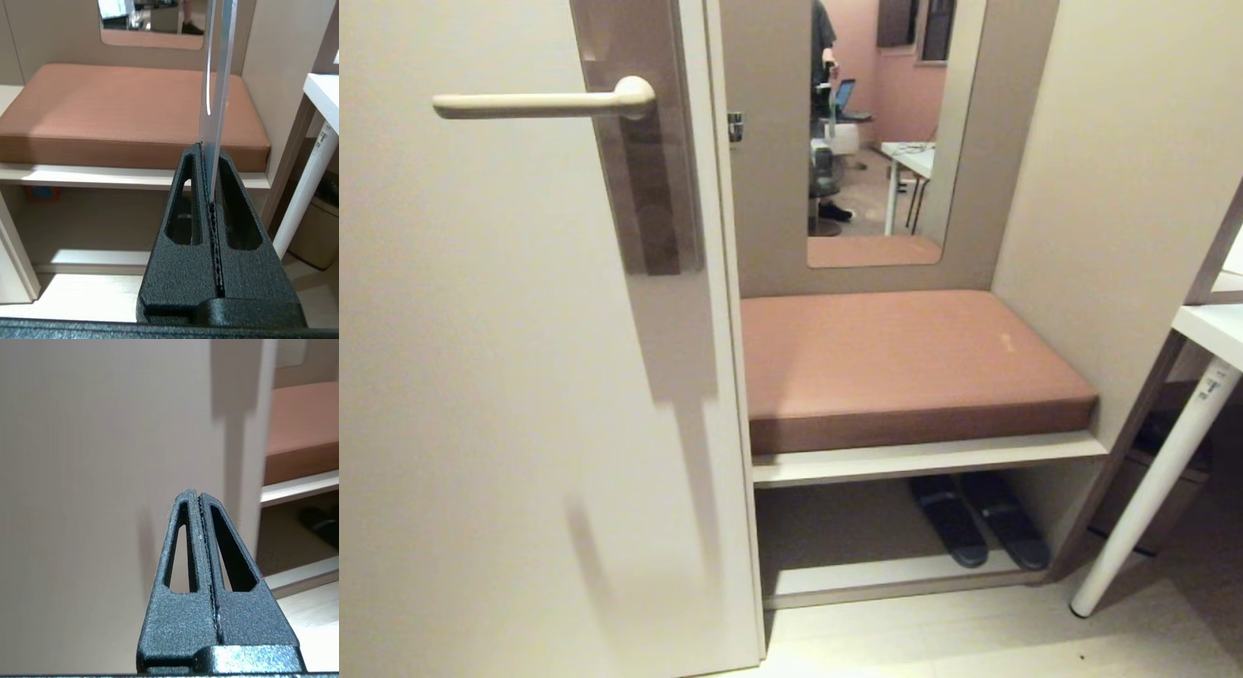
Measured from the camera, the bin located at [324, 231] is 95.4 centimetres away.
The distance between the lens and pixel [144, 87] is 92.0 centimetres.
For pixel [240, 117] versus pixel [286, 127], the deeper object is pixel [240, 117].
